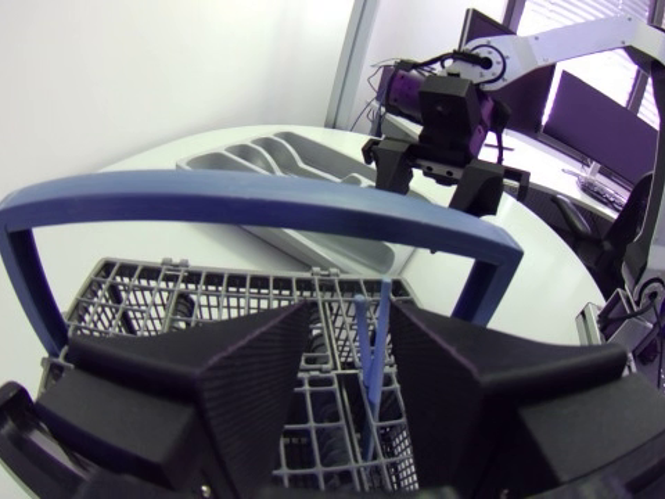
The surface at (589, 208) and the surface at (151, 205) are 56 inches apart.
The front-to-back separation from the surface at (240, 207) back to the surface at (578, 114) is 42 inches.
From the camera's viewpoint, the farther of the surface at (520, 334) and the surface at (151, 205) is the surface at (520, 334).
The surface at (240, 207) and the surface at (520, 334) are 16 inches apart.
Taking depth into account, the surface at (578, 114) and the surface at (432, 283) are 60 inches apart.
